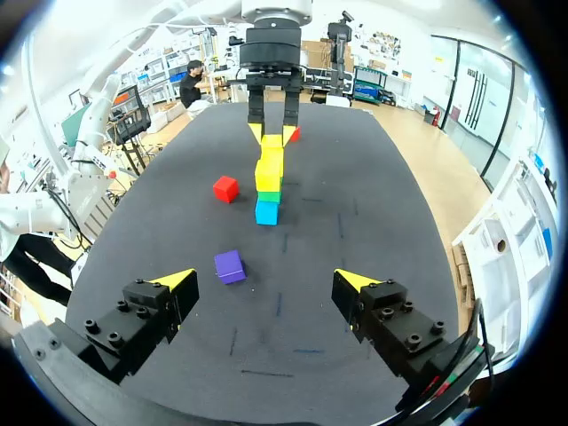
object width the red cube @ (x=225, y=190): 4.0 cm
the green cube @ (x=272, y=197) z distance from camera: 26.0 cm
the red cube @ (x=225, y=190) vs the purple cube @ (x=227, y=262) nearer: the purple cube
